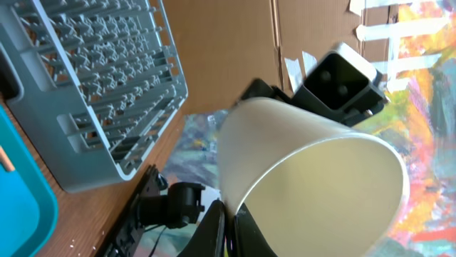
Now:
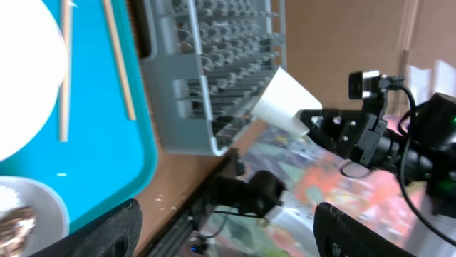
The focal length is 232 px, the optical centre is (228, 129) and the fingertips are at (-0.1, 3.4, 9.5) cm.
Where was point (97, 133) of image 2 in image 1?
out of view
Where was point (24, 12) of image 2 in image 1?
out of view
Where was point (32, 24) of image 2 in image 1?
out of view
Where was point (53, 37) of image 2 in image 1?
out of view
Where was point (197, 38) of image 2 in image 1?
[70, 70]
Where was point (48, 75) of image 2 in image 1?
out of view
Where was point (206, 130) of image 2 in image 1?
[108, 159]
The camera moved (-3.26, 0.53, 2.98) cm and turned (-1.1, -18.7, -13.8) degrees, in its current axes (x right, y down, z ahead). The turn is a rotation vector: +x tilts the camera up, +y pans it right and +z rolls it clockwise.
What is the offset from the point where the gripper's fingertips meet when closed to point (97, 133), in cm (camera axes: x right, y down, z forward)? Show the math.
Match in image 1: out of view, so can't triangulate
Depth ~ 29.0 cm
Right of the camera ~ -16.6 cm
Down from the camera ~ 0.6 cm
From the fingertips = (right, down, depth) - fingertips = (-16.6, 0.6, 29.0) - (-0.1, 3.4, 9.5) = (-16.5, -2.8, 19.5) cm
Between the fingers? no
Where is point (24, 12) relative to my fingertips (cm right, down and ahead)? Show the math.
Match in image 1: out of view, so can't triangulate
Depth ~ 18.4 cm
Right of the camera ~ -16.4 cm
Down from the camera ~ -9.3 cm
From the fingertips = (right, down, depth) - fingertips = (-16.4, -9.3, 18.4) - (-0.1, 3.4, 9.5) = (-16.3, -12.7, 8.9) cm
Between the fingers? no
